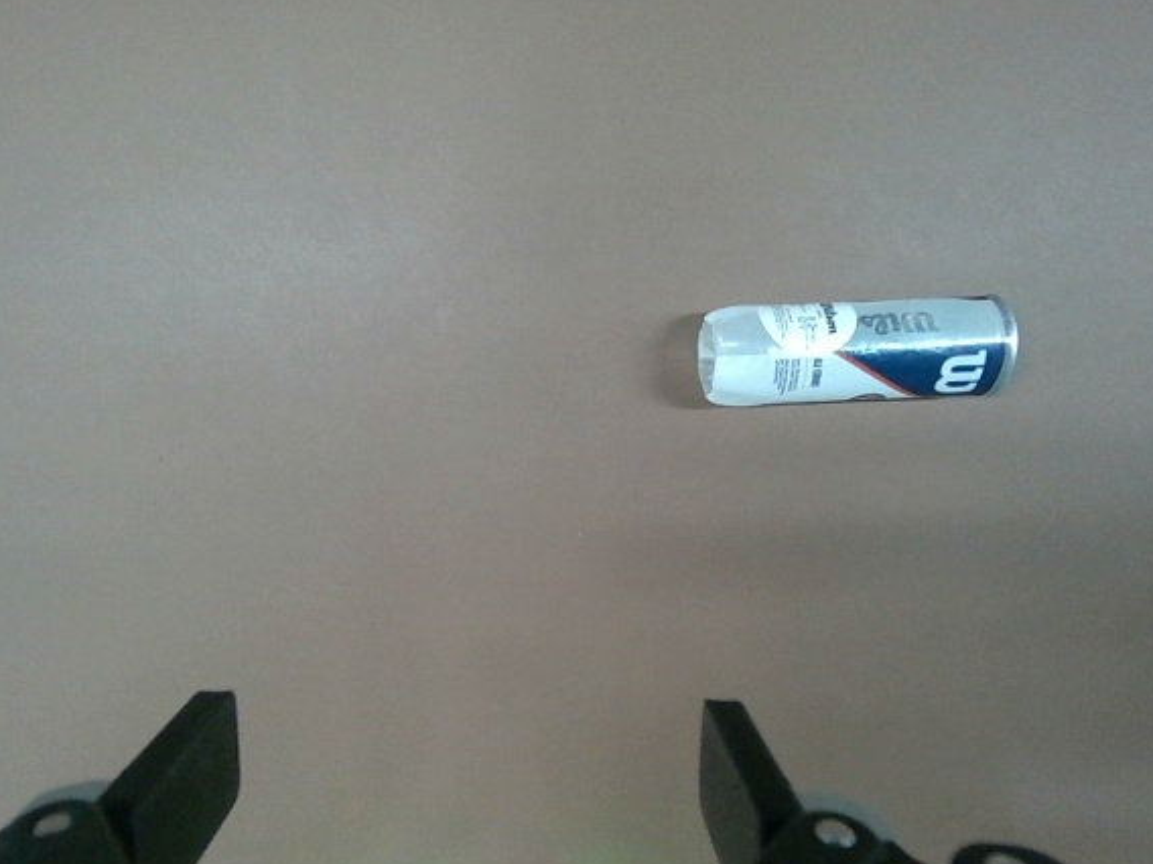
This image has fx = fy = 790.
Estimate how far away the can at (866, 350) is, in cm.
55.3
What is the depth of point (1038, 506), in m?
0.644
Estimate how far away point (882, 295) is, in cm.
62.3
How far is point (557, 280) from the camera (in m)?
0.628
